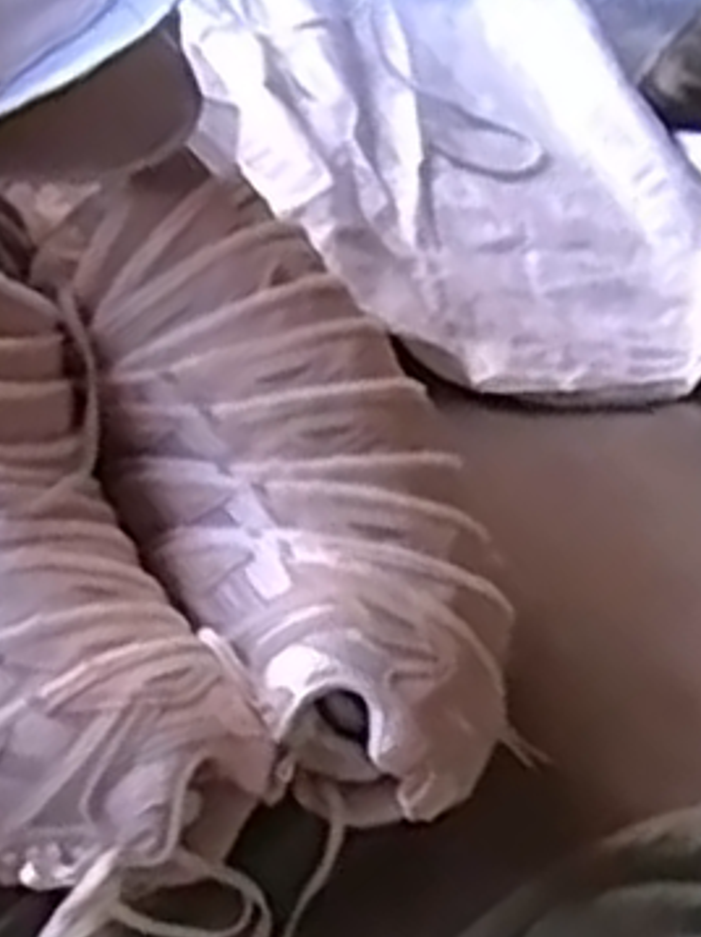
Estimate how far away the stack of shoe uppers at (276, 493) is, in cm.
91.5
